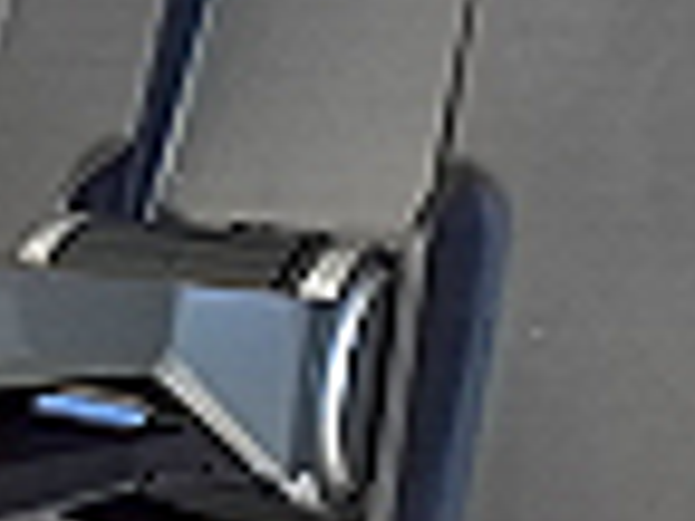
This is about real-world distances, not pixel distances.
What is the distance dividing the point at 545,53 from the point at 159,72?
0.763 feet

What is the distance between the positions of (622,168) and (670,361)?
0.091 meters

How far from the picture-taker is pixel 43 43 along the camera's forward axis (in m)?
0.556

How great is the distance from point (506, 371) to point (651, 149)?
0.121 meters

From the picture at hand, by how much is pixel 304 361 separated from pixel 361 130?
192 millimetres

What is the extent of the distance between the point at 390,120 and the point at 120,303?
26.8cm

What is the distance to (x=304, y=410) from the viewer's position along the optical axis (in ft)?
1.147

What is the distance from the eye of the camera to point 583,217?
40.3 cm

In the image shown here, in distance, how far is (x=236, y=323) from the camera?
1.021 ft

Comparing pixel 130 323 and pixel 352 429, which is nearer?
pixel 130 323

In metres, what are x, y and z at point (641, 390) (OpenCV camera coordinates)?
(0.128, 0.057, 0.378)

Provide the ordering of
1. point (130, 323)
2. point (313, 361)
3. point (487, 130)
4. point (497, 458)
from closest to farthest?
point (130, 323), point (313, 361), point (497, 458), point (487, 130)

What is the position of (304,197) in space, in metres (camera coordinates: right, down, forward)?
(-0.025, -0.036, 0.502)

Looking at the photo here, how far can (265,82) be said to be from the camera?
1.749 feet

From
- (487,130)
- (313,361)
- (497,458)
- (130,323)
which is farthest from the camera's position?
(487,130)

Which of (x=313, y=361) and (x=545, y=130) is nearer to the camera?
(x=313, y=361)

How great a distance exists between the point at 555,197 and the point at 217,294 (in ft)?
0.596

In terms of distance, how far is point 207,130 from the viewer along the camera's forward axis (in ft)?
1.761

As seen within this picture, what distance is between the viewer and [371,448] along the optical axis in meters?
0.381

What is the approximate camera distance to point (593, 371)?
0.386 meters

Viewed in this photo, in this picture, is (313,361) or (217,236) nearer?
(313,361)

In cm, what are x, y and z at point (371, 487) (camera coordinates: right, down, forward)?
(1.1, 10.2, 38.7)

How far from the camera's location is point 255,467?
33.0cm
